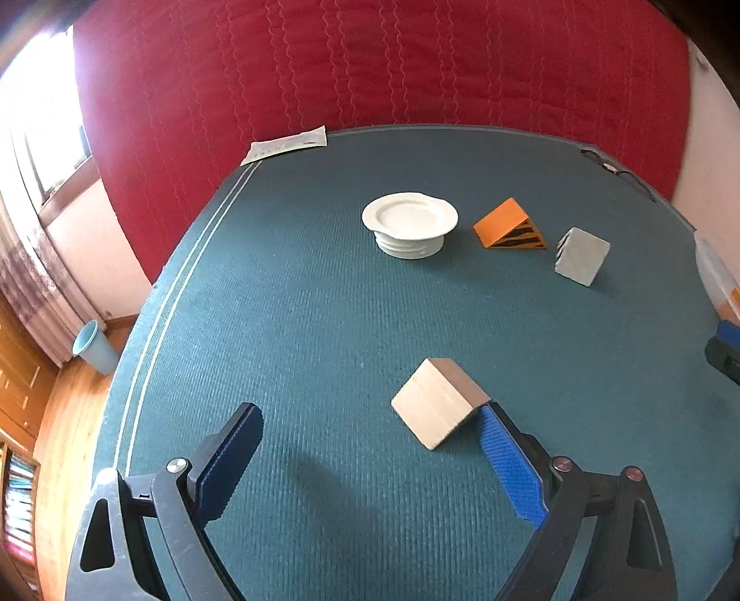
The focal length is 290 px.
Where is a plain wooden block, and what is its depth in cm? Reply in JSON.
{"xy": [440, 395], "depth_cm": 10.8}
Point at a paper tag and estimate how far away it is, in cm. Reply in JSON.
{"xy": [312, 138], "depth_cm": 40.4}
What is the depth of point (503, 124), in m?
0.434
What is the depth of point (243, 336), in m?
0.162
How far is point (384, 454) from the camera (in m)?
0.114
